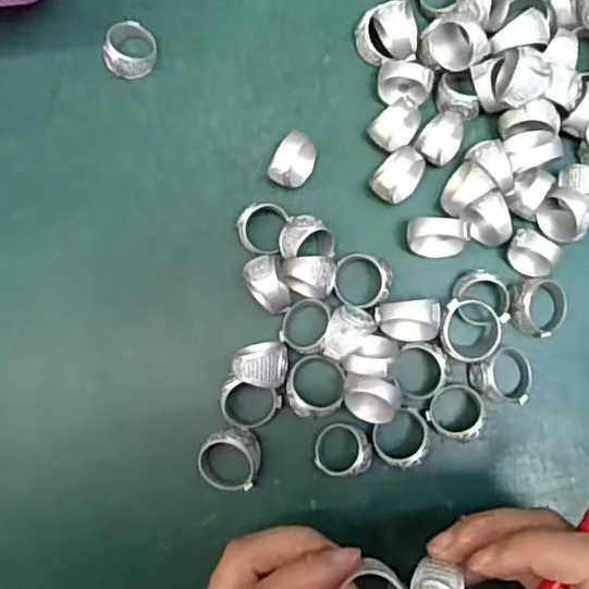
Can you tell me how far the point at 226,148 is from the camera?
32.5cm

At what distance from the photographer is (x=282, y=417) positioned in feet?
1.017

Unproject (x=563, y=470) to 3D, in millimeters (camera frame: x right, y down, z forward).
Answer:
(121, 79, 303)

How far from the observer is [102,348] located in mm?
312

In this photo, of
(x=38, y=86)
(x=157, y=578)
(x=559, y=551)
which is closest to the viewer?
(x=559, y=551)

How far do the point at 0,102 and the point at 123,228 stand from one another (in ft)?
0.302

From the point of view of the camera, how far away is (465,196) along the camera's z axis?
0.295 metres

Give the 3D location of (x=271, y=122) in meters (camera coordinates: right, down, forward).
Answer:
(-0.011, -0.084, 0.326)

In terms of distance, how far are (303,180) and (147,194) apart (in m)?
0.075

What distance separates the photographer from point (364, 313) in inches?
11.75

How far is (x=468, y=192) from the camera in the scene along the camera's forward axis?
0.295 m

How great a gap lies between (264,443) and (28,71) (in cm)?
21.7

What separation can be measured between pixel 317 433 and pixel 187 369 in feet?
0.216

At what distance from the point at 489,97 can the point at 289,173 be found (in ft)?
0.322

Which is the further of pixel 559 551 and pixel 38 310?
pixel 38 310

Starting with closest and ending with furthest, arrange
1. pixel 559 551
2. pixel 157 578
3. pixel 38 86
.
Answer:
pixel 559 551 → pixel 157 578 → pixel 38 86

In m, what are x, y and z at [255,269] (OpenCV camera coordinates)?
(-0.017, -0.011, 0.296)

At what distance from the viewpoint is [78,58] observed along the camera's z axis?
336 mm

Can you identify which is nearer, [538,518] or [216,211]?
[538,518]

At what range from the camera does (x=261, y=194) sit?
0.320 metres

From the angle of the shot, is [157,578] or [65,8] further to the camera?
[65,8]

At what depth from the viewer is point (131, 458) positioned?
1.014 feet

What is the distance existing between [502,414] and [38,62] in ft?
0.929
